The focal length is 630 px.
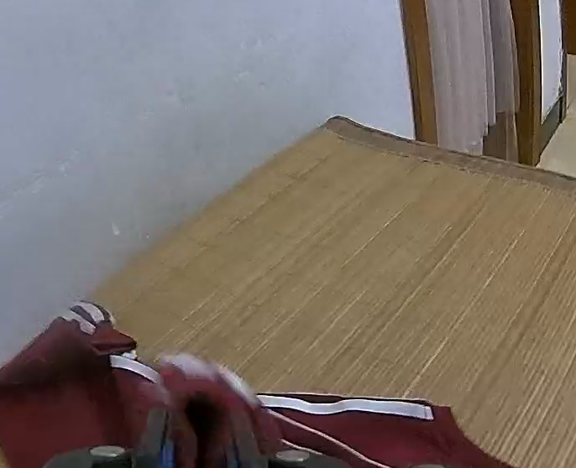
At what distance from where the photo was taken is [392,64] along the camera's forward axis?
1.157 m

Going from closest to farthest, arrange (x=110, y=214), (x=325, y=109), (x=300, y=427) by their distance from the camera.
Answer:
(x=300, y=427) < (x=110, y=214) < (x=325, y=109)

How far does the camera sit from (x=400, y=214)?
30.84 inches

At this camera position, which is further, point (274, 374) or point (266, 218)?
point (266, 218)

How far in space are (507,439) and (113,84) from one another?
563 mm

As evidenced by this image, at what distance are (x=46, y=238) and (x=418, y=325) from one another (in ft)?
1.374

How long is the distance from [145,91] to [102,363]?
0.334m

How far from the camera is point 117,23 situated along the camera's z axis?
68.2cm

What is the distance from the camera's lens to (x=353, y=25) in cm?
104.2

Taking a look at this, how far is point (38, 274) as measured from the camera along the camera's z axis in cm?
67.7

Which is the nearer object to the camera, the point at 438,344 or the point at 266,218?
the point at 438,344

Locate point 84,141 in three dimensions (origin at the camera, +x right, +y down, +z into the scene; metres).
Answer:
(-0.230, -0.108, 0.686)

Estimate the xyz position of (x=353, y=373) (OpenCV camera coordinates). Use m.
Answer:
(0.064, 0.132, 0.588)

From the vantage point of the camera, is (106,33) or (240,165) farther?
(240,165)

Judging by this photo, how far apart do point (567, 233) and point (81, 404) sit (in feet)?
1.898

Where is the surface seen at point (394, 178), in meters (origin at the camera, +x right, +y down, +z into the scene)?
(0.147, -0.077, 0.857)

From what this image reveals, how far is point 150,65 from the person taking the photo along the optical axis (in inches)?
28.95

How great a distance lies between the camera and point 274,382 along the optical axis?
0.595 meters

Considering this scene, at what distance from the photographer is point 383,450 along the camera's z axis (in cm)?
48.6

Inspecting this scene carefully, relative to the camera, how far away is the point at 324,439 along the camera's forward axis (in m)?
0.502

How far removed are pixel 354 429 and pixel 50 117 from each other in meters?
0.452

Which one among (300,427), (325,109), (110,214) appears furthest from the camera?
(325,109)

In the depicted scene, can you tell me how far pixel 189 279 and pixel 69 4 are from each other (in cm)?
35.2
